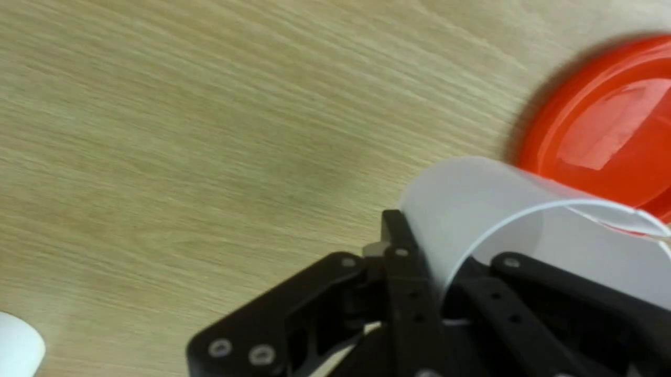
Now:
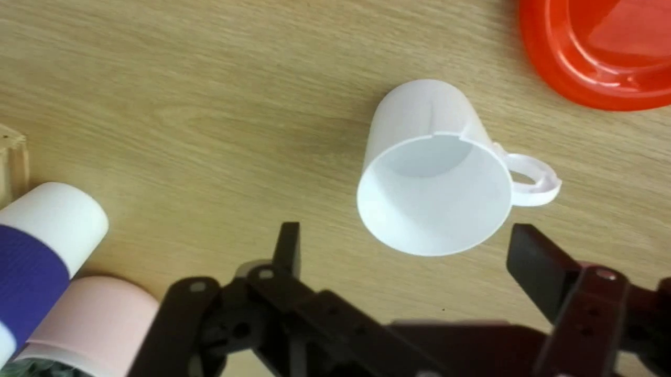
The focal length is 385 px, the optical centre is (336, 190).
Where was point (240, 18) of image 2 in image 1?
[258, 154]
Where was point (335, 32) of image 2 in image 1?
[352, 171]
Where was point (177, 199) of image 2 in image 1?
[145, 322]
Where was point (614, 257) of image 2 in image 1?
hidden
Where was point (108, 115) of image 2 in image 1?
[76, 238]
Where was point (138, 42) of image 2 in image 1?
[134, 168]
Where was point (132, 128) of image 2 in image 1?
[104, 250]
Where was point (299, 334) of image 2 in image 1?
on the gripper
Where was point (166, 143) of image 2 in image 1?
[144, 266]
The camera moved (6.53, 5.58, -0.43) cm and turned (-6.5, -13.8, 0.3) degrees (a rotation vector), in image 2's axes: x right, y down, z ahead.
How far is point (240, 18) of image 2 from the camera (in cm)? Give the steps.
Match in image 1: (258, 154)
Lens distortion: small
Without the rotation = (258, 154) rotated by (6.5, 13.8, -0.3) degrees = (351, 110)
Disparity in x = 351 - 240 = 111 px
Pixels from centre = 351 - 336 = 15 px
Depth = (focal length * move right - pixels from centre * move ahead) / disparity = (385 * 6.53 - 15 * (-0.43)) / 111 = (2514.05 - (-6.45)) / 111 = 2520.5 / 111 = 22.7 cm
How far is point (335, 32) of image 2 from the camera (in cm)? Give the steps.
Match in image 1: (352, 171)
Lens distortion: small
Without the rotation = (352, 171) rotated by (6.5, 13.8, -0.3) degrees = (448, 125)
Disparity in x = 448 - 335 = 113 px
Pixels from centre = 448 - 336 = 112 px
Depth = (focal length * move right - pixels from centre * move ahead) / disparity = (385 * 6.53 - 112 * (-0.43)) / 113 = (2514.05 - (-48.16)) / 113 = 2562.21 / 113 = 22.7 cm
